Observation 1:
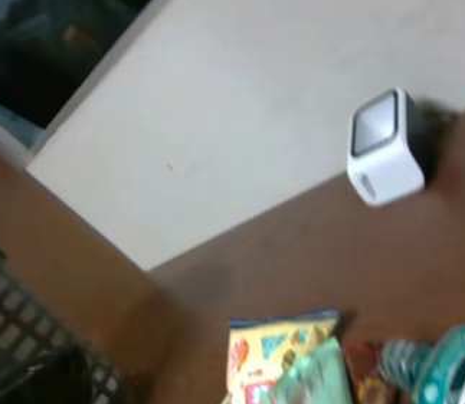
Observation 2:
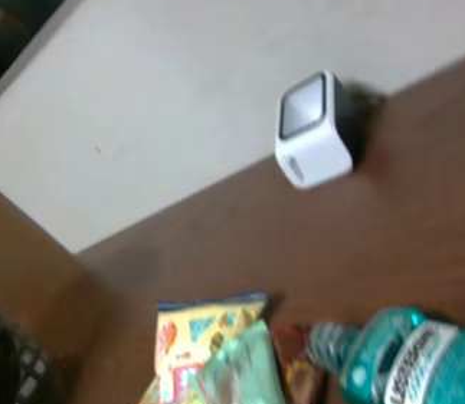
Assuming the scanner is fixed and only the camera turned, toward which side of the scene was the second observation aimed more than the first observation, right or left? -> right
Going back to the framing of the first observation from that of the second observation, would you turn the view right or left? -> left
